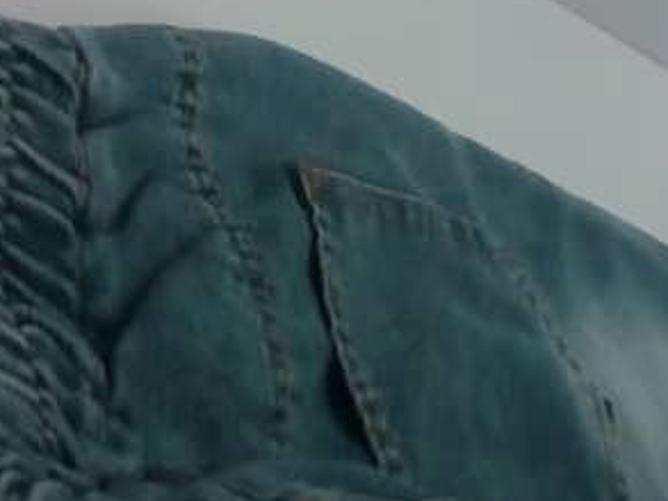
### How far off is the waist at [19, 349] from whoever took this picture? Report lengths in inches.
9.5

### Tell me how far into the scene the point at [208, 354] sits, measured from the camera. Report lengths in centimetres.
29.0

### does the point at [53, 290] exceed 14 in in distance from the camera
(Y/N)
N

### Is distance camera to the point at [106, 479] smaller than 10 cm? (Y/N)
N

